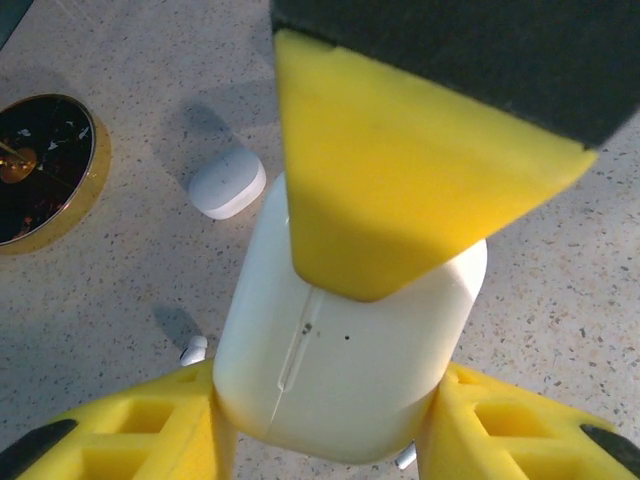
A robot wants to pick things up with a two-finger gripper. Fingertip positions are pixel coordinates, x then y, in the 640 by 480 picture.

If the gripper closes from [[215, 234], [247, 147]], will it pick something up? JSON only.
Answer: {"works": true}

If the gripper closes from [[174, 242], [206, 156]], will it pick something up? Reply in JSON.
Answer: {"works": false, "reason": "slips"}

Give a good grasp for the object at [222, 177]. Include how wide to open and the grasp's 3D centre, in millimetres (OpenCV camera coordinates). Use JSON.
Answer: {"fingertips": [[197, 218], [272, 163]], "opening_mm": 72, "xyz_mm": [-66, -38, 302]}

